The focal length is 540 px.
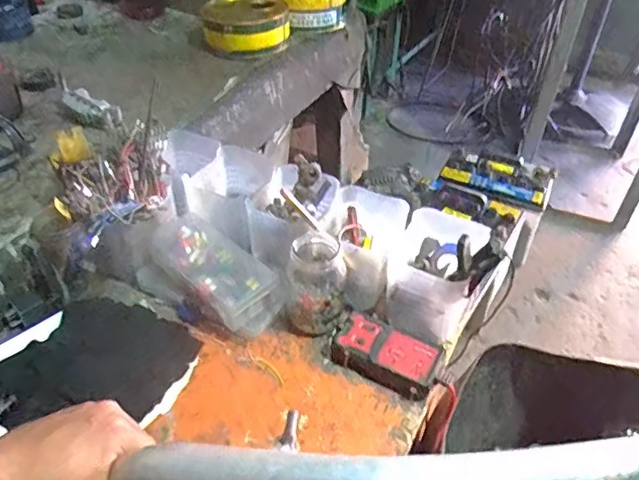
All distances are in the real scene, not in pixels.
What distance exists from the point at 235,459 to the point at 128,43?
0.896 meters

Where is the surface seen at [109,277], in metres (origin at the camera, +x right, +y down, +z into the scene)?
(-0.244, 0.044, 0.633)

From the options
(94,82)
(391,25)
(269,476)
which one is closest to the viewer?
(269,476)

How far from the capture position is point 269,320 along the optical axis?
1.978ft

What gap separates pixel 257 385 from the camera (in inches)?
21.72

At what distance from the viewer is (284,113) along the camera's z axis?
39.62 inches

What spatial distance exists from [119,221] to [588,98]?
186.3cm

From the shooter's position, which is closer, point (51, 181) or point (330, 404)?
point (330, 404)

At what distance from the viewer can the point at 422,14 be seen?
7.533ft

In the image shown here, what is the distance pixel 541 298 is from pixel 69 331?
1058mm

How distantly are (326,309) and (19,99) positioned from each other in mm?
572

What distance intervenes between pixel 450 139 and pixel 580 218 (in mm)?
489

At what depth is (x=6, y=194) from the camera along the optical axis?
662 millimetres

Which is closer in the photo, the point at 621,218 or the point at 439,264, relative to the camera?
the point at 439,264

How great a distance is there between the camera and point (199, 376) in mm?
559

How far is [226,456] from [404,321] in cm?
28.6

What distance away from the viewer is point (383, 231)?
0.649m

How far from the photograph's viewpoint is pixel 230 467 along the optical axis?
35.5cm

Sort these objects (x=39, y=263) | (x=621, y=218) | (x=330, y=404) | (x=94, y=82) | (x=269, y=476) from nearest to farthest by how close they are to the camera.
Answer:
(x=269, y=476), (x=330, y=404), (x=39, y=263), (x=94, y=82), (x=621, y=218)

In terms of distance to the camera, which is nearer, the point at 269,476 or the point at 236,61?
the point at 269,476

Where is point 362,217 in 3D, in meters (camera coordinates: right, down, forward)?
(0.052, -0.027, 0.653)

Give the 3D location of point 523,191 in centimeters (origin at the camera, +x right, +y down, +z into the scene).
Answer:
(47.7, -11.5, 127.2)

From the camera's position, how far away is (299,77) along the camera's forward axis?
3.267ft
